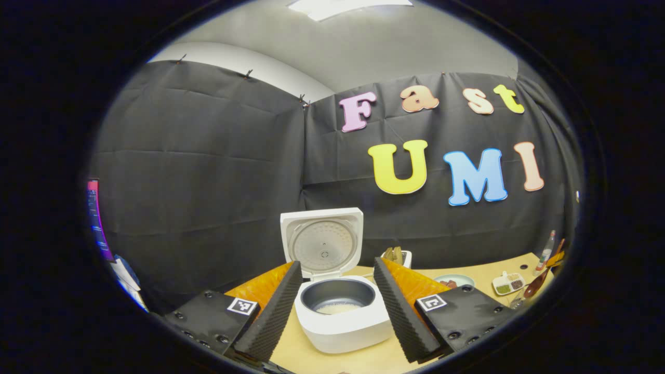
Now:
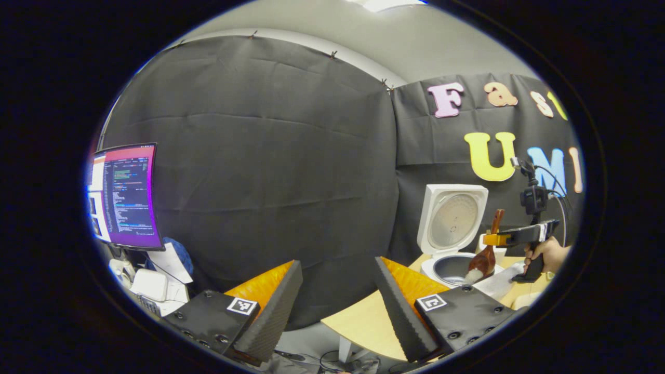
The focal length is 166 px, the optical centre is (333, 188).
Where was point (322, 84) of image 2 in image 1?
[226, 109]
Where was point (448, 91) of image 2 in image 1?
[359, 103]
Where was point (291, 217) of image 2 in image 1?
[195, 241]
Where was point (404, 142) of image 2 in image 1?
[310, 161]
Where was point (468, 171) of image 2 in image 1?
[372, 186]
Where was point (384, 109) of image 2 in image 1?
[294, 127]
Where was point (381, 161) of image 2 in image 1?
[284, 181]
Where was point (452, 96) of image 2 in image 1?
[362, 107]
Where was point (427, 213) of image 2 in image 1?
[285, 241]
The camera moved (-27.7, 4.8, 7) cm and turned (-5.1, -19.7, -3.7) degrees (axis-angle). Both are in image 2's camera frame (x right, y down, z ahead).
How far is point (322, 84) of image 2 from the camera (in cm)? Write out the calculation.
Same point in image 1: (226, 109)
Lens distortion: too large to triangulate
Depth ≈ 81.8 cm
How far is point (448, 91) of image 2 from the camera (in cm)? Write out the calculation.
Same point in image 1: (359, 103)
Lens distortion: too large to triangulate
Depth ≈ 81.9 cm
